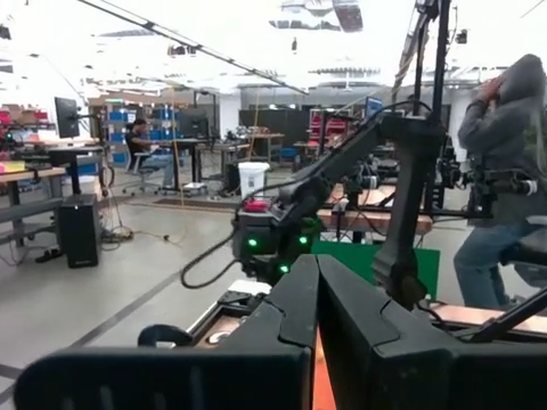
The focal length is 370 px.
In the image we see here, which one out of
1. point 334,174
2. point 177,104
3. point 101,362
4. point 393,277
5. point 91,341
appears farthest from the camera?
point 177,104

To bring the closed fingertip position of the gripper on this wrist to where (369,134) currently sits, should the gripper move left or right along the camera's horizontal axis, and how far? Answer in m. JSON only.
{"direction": "right", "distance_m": 0.145}

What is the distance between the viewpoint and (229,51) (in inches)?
214.48

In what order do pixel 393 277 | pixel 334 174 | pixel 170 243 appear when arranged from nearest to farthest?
1. pixel 334 174
2. pixel 393 277
3. pixel 170 243

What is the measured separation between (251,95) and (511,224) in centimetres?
456.7

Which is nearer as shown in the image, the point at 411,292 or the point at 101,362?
the point at 101,362

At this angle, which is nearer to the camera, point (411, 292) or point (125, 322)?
point (411, 292)

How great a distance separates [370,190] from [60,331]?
2.110 meters

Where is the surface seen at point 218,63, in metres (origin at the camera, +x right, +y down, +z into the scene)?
(-0.820, -2.114, 5.528)

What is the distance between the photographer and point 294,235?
600 mm

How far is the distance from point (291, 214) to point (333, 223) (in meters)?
1.240

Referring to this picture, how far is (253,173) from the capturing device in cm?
530.1

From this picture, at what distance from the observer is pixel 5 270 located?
10.961 feet

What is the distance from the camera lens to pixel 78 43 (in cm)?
530.9

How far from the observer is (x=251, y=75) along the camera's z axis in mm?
5495

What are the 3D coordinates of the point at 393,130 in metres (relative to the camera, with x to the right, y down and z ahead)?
(0.201, -0.125, 0.612)

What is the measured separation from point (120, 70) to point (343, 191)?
4810mm

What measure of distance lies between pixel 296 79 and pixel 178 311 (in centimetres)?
387.8

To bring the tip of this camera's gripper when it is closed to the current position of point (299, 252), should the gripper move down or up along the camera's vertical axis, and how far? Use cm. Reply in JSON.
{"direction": "down", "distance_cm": 5.8}

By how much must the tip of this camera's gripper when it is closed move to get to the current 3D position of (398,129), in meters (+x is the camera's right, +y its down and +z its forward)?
(0.196, -0.147, 0.503)

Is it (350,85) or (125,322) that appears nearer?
(125,322)

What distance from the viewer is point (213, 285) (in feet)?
9.911

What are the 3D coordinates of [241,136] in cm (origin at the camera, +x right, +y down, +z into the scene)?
(-49.3, -105.5, 568.5)

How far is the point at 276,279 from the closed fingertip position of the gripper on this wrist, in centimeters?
52.9

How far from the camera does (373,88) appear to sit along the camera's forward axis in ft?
17.016

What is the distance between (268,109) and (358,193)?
383.1cm

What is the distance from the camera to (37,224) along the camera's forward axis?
157.95 inches
